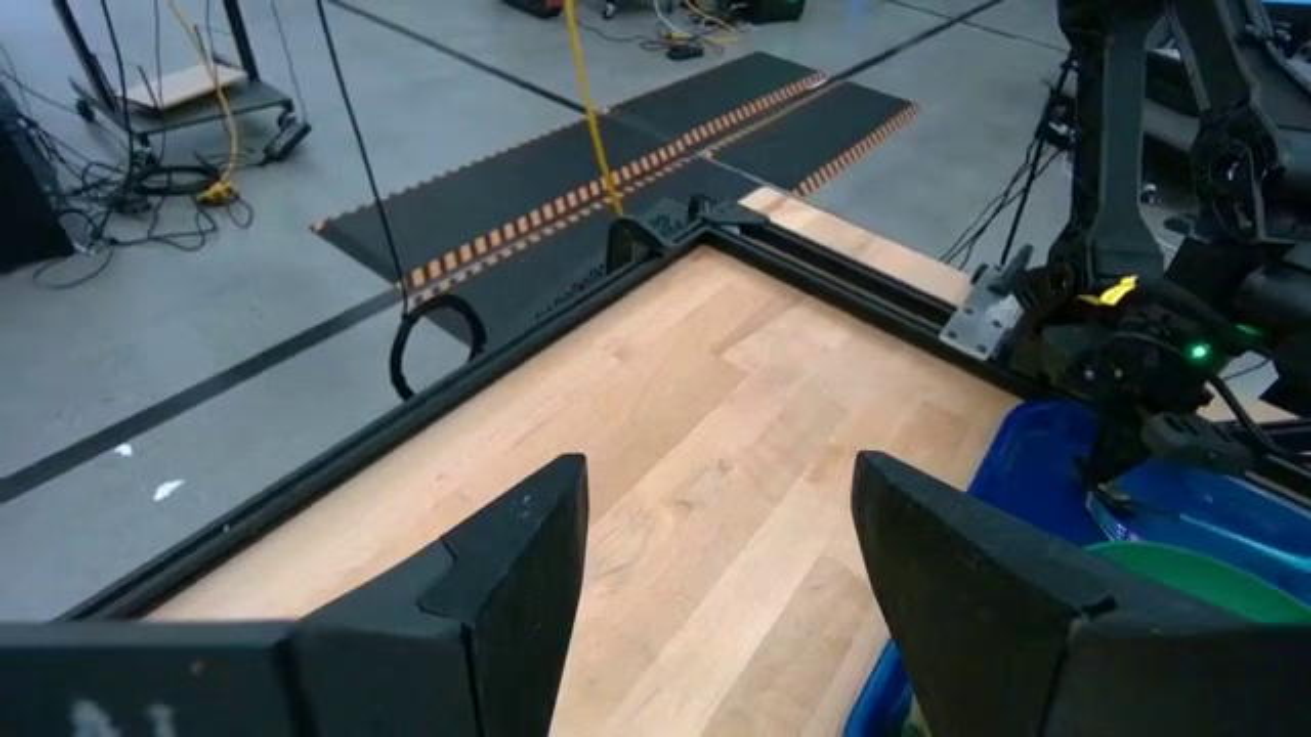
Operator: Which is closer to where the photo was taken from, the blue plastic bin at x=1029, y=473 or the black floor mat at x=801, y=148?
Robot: The blue plastic bin
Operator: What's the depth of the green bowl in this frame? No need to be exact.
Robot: 453 mm
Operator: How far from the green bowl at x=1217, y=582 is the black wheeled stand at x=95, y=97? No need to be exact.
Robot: 3380 mm
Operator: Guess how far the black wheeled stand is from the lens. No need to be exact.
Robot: 2428 mm
